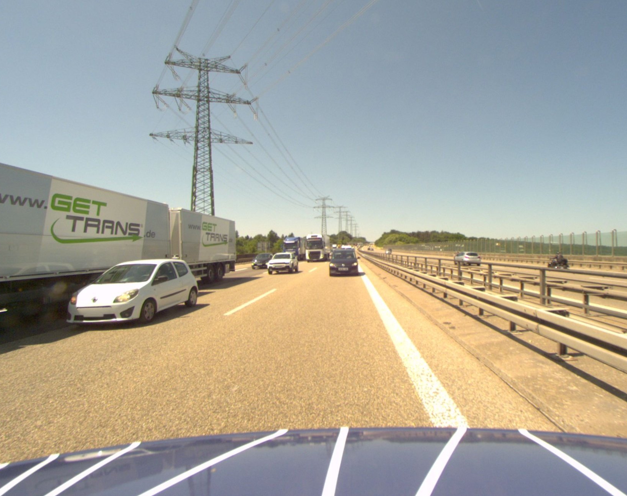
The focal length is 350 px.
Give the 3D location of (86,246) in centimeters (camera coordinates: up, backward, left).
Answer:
(2, -1028, 622)

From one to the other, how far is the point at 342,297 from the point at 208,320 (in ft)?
15.5

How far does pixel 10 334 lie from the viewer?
28.6 ft

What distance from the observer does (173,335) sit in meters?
7.57

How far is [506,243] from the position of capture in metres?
51.0

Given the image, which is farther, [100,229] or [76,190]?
[100,229]

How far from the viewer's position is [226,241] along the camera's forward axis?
21.2 metres

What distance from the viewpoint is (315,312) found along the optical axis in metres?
9.45

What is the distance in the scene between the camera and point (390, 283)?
1524cm

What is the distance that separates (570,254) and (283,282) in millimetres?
33981

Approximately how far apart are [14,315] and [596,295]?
48.1ft

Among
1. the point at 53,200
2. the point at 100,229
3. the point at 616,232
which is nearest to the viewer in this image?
the point at 53,200

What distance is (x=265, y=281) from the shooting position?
65.7 ft

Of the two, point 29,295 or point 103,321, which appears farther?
point 29,295

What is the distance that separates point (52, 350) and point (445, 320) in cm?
775

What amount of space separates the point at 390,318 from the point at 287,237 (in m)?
50.2

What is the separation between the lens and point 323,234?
49152 millimetres

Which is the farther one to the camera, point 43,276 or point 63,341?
point 43,276

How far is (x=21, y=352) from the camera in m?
6.92

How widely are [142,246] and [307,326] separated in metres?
7.94

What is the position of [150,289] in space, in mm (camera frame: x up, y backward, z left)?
(-1006, -8695, 3835)

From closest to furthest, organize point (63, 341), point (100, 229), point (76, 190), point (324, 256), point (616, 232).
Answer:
point (63, 341) → point (76, 190) → point (100, 229) → point (616, 232) → point (324, 256)

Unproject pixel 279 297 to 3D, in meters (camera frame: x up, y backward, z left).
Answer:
(-1.81, -12.77, 1.15)
